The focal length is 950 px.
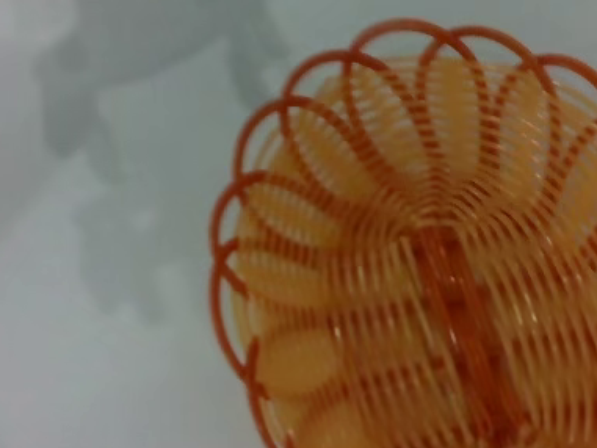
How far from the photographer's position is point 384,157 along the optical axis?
1.053ft

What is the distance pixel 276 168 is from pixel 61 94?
138 millimetres

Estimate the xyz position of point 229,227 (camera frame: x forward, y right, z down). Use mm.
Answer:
(290, -21, 1)

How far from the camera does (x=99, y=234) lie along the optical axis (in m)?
0.363

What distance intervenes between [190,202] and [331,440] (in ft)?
0.416

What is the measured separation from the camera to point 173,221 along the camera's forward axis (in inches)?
14.19

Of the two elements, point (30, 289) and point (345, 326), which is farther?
point (30, 289)

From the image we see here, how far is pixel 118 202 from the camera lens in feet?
1.211

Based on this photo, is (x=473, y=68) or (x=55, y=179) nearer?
(x=473, y=68)

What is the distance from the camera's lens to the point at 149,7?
0.422 meters

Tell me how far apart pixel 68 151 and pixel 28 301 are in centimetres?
6.7

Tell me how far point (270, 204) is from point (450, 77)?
2.92 inches

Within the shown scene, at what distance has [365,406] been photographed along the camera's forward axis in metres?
0.282

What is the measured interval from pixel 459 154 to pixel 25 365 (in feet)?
0.549

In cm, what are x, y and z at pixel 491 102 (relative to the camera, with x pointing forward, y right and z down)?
(31.2, 6.4, -4.0)

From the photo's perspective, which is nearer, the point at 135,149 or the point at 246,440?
the point at 246,440

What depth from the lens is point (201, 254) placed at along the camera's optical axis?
351mm

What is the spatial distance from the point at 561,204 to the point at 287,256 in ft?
0.292

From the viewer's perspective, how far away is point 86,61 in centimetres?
41.1

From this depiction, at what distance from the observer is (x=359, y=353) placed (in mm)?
293

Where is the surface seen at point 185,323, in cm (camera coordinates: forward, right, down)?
(33.6, -4.0, 3.5)
